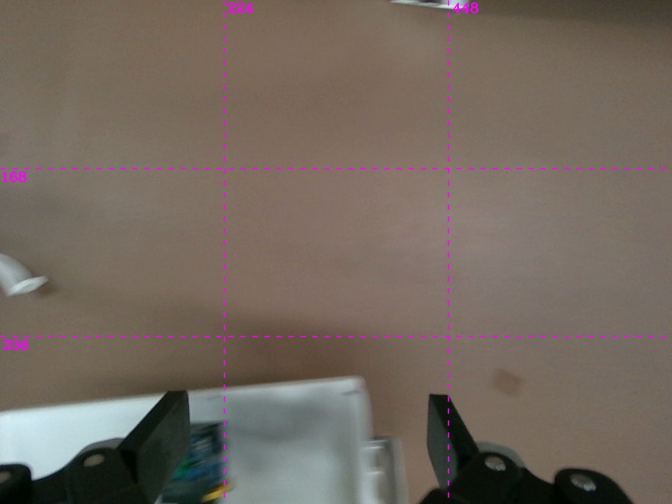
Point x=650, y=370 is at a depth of 43.6 cm.
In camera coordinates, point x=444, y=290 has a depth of 46.2 cm.
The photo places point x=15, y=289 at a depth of 49.6 cm.
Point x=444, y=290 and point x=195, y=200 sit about 31.6 cm from each other.
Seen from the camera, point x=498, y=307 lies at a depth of 45.5 cm.
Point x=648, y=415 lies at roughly 43.5 cm from the camera.
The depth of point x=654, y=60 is 45.2 cm.
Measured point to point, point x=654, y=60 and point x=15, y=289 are 79.8 cm apart.
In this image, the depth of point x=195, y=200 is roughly 49.5 cm.
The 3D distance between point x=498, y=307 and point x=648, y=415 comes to 19.4 cm.
